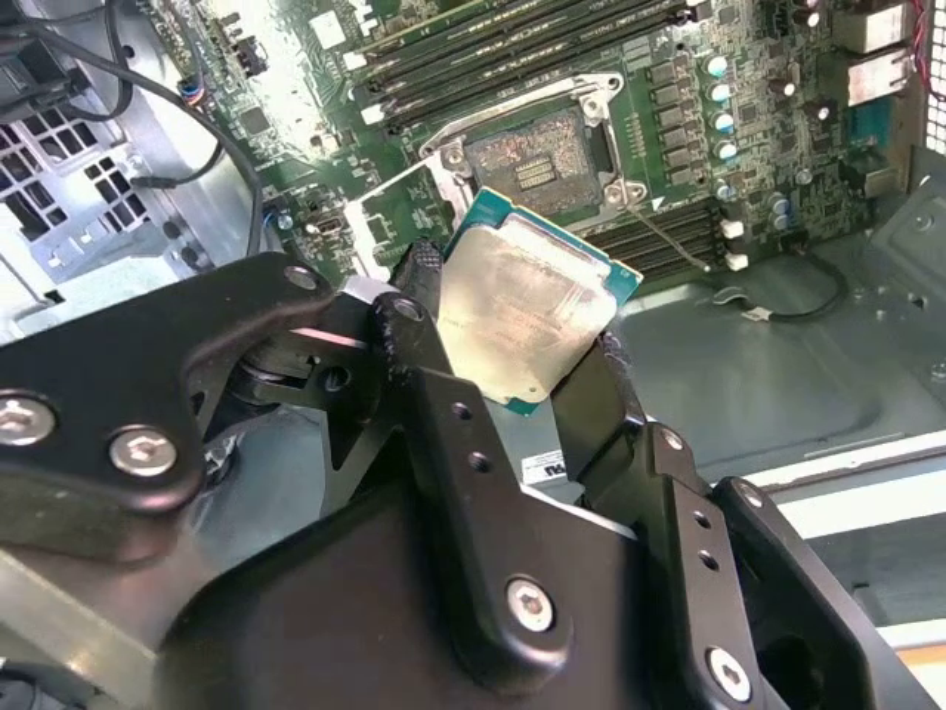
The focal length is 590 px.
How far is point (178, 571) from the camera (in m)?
0.061
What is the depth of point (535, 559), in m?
0.068
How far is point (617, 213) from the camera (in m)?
0.308
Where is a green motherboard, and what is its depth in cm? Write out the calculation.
Location: (623, 117)
Edges: (240, 141), (895, 141)
Apparent span = 895 - 240 = 655 px
Physical span ~ 31.4 cm
Distance = focal length * physical span / apparent span = 590 * 31.4 / 655 = 28.3 cm
